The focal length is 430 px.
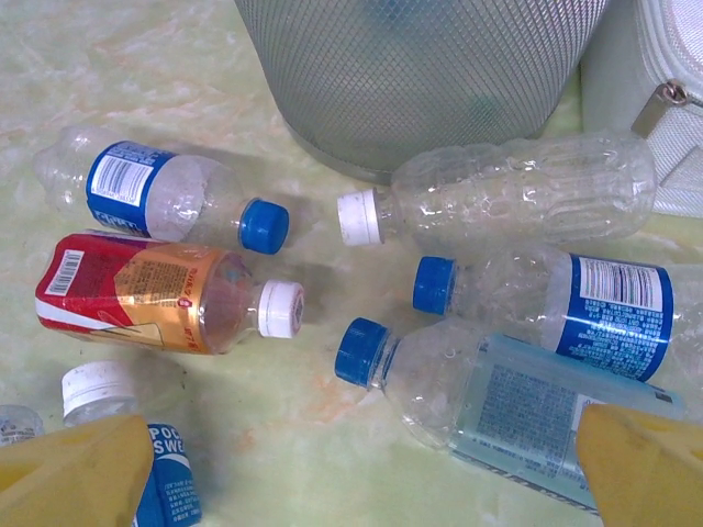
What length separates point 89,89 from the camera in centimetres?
36.4

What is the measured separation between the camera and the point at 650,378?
0.191 m

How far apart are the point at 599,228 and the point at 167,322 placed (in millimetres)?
225

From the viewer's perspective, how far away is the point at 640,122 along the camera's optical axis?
0.219 metres

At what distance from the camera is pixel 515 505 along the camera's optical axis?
0.669ft

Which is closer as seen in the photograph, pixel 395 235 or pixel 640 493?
pixel 640 493

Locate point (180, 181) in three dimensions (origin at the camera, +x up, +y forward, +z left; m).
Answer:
(0.047, 0.241, 0.098)

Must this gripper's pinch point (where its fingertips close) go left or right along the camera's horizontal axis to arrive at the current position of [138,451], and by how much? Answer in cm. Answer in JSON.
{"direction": "left", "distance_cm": 4.8}

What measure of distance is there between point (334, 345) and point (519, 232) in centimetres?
11.8

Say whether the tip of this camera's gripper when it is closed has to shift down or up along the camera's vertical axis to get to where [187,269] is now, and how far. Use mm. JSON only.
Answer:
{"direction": "up", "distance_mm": 34}

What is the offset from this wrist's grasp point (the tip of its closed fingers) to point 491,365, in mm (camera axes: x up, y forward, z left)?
(-6, 87, -56)

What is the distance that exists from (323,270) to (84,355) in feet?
0.509

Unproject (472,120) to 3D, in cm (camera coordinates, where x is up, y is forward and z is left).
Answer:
(7.8, 23.2, -6.4)

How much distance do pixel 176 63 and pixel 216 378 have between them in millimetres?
280

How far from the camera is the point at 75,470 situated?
72mm

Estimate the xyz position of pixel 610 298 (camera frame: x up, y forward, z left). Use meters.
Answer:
(-0.015, 0.185, -0.112)

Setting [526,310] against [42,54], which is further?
[42,54]

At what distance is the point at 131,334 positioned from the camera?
214 millimetres

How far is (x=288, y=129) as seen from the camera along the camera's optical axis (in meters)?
0.320

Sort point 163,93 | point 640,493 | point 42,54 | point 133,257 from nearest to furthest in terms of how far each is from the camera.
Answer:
point 640,493 → point 133,257 → point 163,93 → point 42,54

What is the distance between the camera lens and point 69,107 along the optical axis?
35.7 cm

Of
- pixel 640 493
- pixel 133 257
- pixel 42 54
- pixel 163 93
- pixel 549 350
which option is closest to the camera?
pixel 640 493

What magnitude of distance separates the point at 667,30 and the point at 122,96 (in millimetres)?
379

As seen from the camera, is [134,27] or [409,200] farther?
[134,27]

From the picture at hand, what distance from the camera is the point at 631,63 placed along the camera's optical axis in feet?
0.741

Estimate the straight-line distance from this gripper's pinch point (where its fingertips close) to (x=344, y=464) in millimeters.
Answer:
143

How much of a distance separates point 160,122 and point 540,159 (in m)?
0.283
